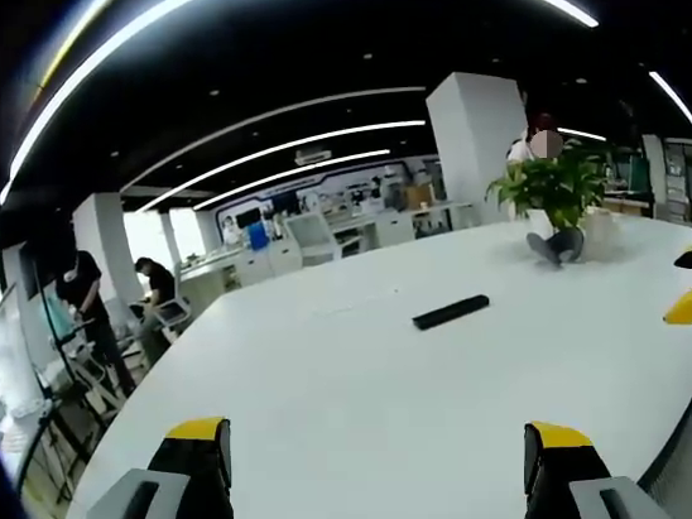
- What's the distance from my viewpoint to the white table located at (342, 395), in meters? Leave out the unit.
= 0.317
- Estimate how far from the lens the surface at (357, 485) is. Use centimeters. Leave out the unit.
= 17.9
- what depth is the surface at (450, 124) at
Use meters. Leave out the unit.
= 2.933
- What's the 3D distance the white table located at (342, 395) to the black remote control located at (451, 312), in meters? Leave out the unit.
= 0.245
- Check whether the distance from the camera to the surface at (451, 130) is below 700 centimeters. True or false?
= true
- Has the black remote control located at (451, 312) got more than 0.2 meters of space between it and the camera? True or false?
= true
